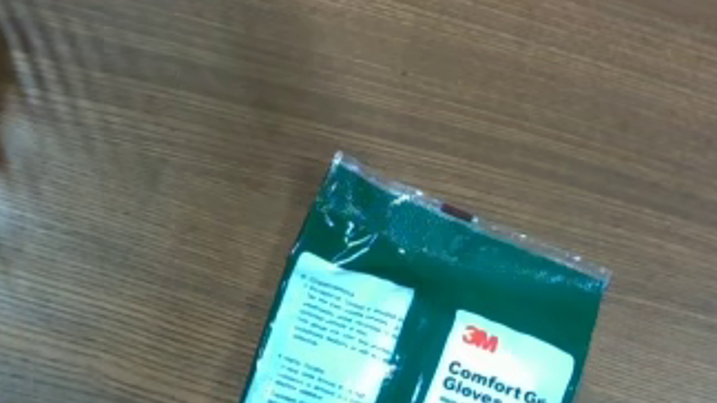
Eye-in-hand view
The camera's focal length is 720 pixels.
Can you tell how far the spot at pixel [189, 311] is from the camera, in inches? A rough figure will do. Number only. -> 12
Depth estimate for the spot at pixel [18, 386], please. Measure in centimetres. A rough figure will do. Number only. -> 28
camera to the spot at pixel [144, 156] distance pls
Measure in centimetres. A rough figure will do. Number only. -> 31
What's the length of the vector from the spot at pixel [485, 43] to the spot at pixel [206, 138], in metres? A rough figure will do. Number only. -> 0.14
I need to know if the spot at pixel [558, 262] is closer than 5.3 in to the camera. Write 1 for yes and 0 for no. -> 0
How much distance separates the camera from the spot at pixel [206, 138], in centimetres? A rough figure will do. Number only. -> 32
